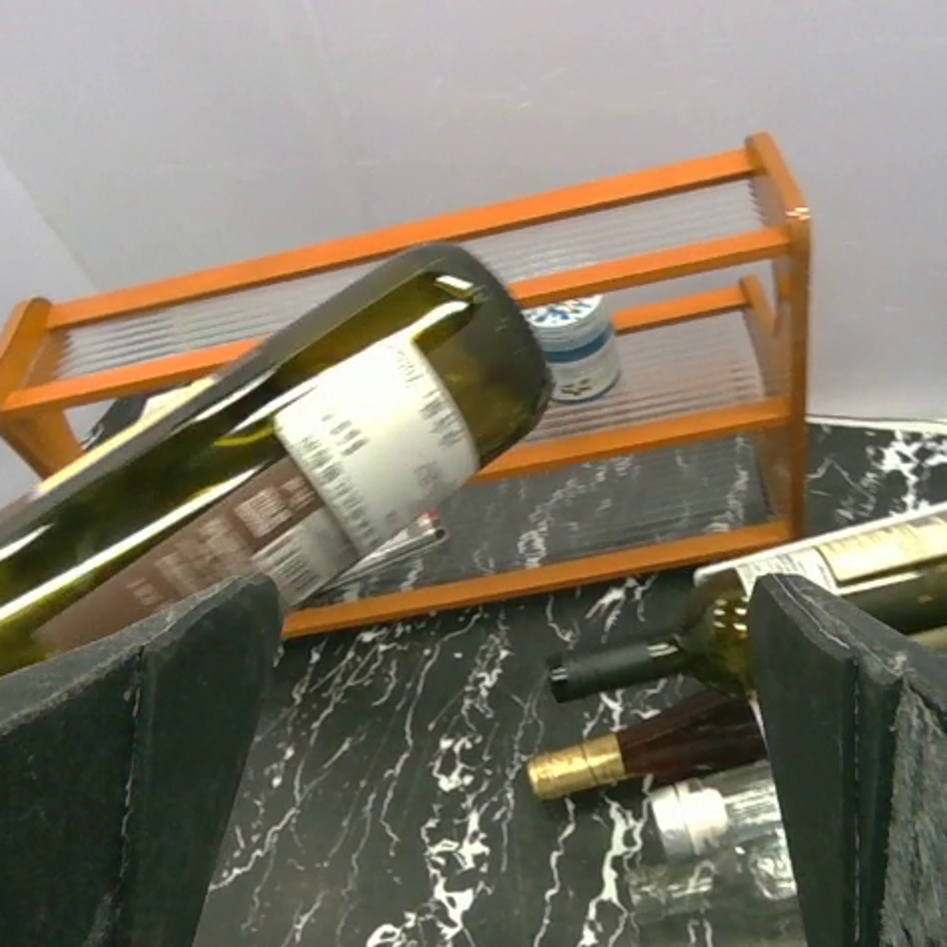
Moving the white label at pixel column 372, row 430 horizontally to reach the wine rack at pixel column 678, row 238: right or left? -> Right
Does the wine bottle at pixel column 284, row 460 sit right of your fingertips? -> No
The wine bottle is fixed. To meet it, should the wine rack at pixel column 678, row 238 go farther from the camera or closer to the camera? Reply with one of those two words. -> Closer
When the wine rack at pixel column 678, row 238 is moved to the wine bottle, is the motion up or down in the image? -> Down
